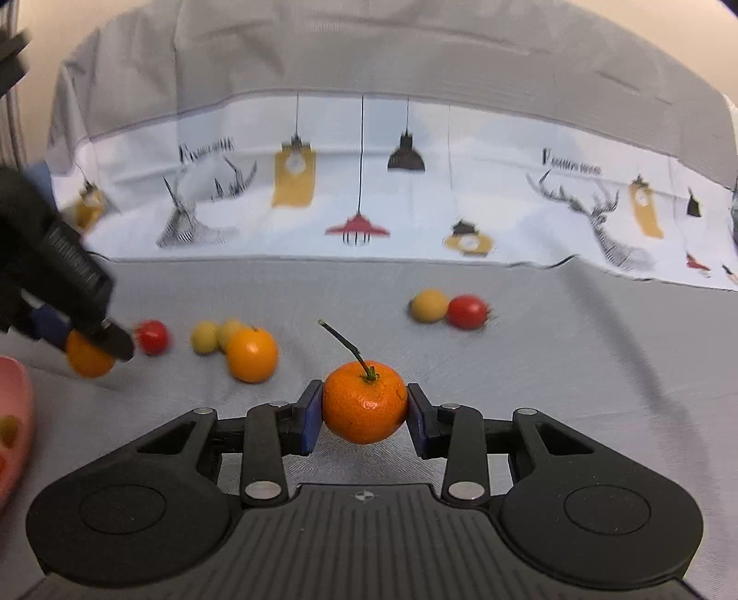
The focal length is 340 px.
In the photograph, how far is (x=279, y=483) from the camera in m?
0.060

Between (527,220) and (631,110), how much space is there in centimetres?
38.2

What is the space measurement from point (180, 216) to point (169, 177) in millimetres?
106

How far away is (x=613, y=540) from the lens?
0.116ft

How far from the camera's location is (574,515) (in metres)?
0.044

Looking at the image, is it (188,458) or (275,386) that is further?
(275,386)

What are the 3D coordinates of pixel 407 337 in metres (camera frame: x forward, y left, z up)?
(0.276, -0.033, -0.022)

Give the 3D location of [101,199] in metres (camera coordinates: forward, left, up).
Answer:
(0.438, 0.449, 0.187)

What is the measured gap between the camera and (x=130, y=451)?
0.200ft

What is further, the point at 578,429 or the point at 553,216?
the point at 553,216

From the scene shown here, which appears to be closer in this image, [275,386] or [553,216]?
[275,386]

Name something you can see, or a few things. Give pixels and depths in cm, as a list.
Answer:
- bench [554, 369]: 24.1 cm
- stemmed tangerine [365, 402]: 12.2 cm

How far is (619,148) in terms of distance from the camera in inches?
17.89

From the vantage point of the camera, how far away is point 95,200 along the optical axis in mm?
424

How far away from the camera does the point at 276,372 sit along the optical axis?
9.58 inches

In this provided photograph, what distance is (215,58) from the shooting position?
387 millimetres

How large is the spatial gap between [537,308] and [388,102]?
36.3 centimetres

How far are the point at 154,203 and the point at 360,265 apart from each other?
38.6cm
